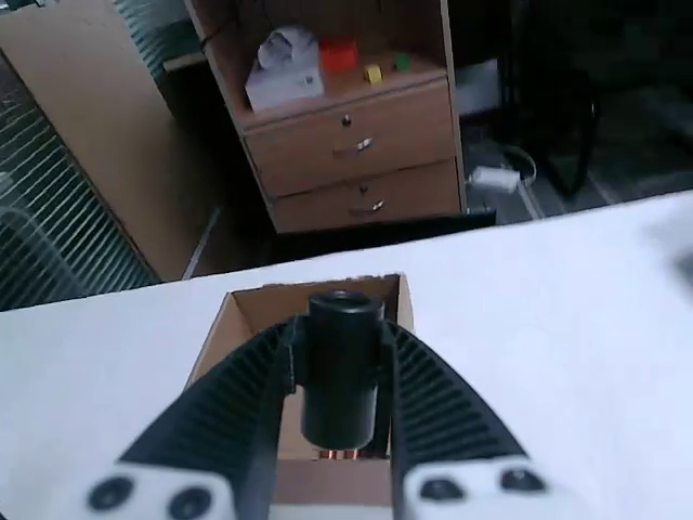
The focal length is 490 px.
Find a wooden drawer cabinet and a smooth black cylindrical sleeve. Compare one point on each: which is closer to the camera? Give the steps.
Wooden drawer cabinet: pixel (347, 141), depth ≈ 99.2 cm
Smooth black cylindrical sleeve: pixel (341, 374), depth ≈ 12.6 cm
Depths: 12.6 < 99.2
Answer: smooth black cylindrical sleeve
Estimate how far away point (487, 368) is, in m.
0.35
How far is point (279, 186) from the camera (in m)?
1.06
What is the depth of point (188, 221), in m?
1.13
